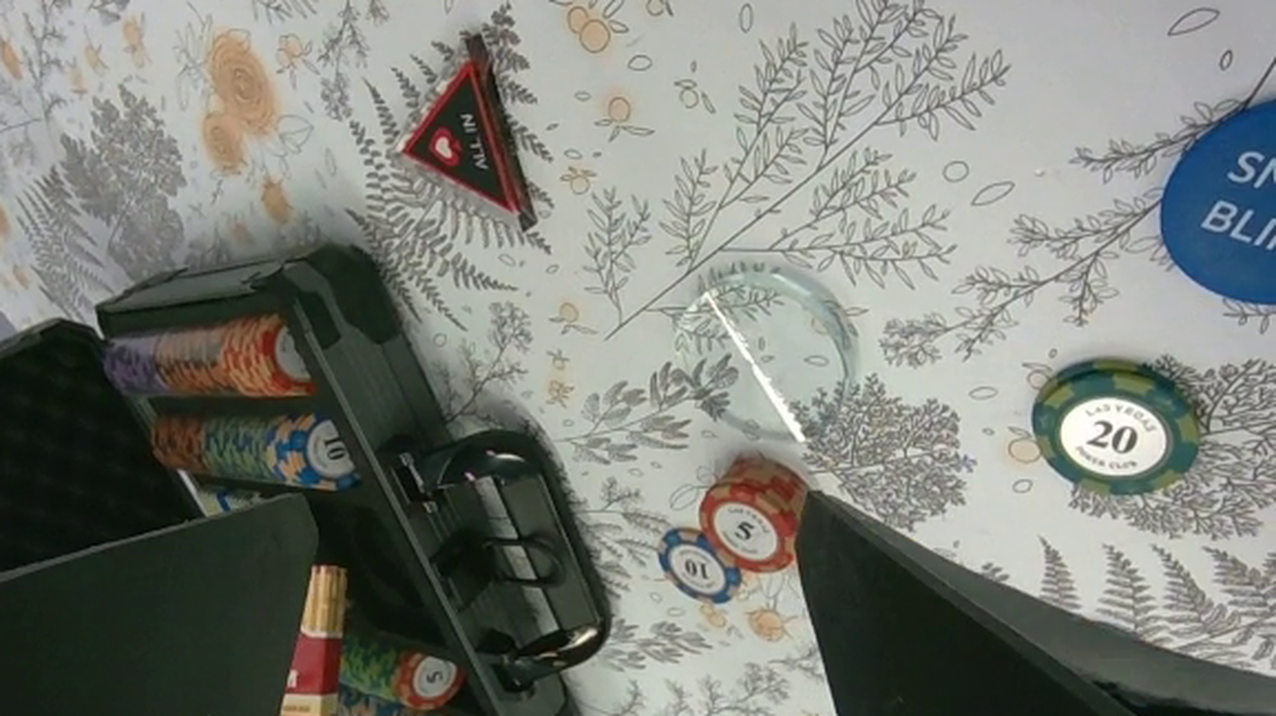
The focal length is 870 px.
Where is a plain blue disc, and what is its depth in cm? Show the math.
Position in the image: (1219, 197)
Opposite edges: (1218, 124), (1218, 292)
Apparent size = 292 − 124 = 168 px
Real size ≈ 4.1 cm
Depth = focal length × real size / apparent size = 870 × 4.1 / 168 = 21.2 cm
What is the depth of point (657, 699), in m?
0.462
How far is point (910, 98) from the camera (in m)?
0.232
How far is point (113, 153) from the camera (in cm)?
48.7
